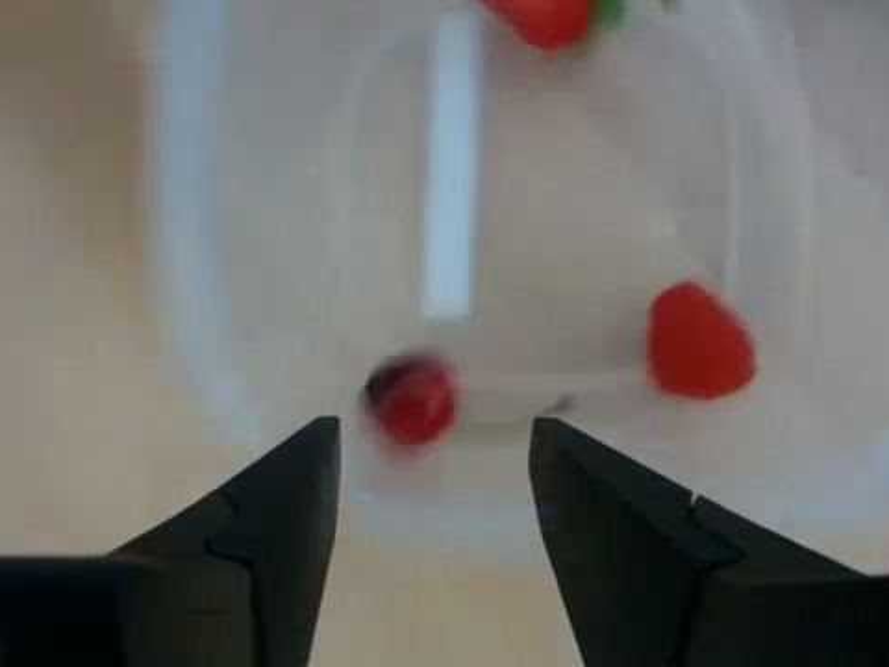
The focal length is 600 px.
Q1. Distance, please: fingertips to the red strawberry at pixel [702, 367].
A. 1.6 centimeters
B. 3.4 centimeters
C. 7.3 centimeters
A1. C. 7.3 centimeters

